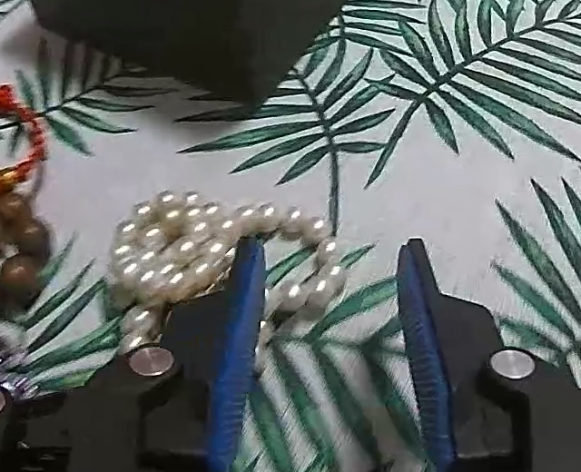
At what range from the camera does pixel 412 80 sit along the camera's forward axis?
196 millimetres

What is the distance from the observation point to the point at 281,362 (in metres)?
0.147

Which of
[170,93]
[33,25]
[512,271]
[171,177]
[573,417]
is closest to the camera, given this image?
[573,417]

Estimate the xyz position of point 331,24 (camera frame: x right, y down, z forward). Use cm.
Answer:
(1.6, -8.6, 21.6)

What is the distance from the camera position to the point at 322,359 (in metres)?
0.146

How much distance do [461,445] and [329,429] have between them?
6.8cm

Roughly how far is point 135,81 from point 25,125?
0.048 meters

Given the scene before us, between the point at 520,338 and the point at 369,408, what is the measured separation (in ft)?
0.147

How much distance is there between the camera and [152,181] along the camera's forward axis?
0.181 m

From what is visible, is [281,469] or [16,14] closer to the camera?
[281,469]

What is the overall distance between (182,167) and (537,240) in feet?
0.378

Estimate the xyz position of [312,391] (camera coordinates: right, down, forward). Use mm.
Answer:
(5, 41, 142)

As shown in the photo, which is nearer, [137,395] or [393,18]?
[137,395]

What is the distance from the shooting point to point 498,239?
6.26 inches

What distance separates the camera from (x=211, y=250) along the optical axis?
5.95 inches

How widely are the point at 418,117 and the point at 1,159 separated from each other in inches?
6.08

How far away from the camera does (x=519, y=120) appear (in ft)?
0.594

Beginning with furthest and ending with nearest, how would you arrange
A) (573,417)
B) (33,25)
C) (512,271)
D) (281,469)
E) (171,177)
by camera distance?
1. (33,25)
2. (171,177)
3. (512,271)
4. (281,469)
5. (573,417)

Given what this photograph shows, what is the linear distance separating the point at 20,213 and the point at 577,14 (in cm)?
23.5

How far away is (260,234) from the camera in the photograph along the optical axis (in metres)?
0.166

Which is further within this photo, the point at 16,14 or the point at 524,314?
the point at 16,14

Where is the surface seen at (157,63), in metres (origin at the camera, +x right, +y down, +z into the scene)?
(-0.051, -0.064, 0.202)

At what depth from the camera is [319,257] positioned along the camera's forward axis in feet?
0.528
